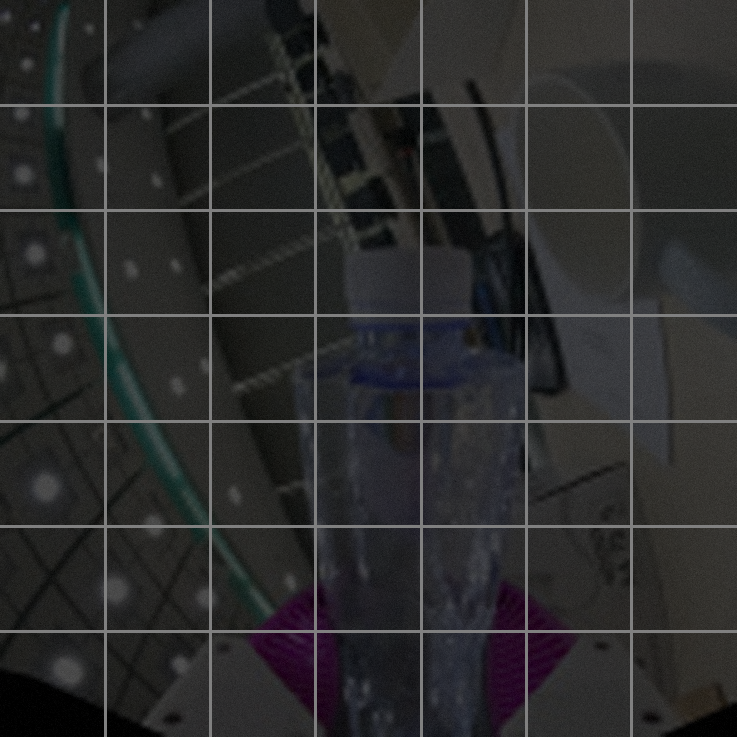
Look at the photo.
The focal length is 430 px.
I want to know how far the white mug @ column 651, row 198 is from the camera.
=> Seen from the camera, the white mug @ column 651, row 198 lies at a depth of 0.08 m.
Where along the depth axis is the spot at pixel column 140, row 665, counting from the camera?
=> Relative to the camera, the spot at pixel column 140, row 665 sits at a depth of 1.84 m.
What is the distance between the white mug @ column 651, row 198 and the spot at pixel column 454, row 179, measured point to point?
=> Going straight from the white mug @ column 651, row 198 to the spot at pixel column 454, row 179 covers 1.80 m.
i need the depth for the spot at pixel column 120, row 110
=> The camera is separated from the spot at pixel column 120, row 110 by 3.27 m.
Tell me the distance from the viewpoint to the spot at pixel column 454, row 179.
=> In this image, the depth of the spot at pixel column 454, row 179 is roughly 1.68 m.
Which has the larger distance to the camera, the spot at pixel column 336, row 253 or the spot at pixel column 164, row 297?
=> Out of the spot at pixel column 336, row 253 and the spot at pixel column 164, row 297, the one further from the camera is the spot at pixel column 336, row 253.
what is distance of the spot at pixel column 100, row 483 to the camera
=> The spot at pixel column 100, row 483 sits 2.34 m from the camera.
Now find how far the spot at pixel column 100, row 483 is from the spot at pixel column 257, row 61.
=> Measured in 3D, the distance from the spot at pixel column 257, row 61 to the spot at pixel column 100, row 483 is 5.58 m.
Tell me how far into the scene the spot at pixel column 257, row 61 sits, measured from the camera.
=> The spot at pixel column 257, row 61 has a depth from the camera of 4.69 m.
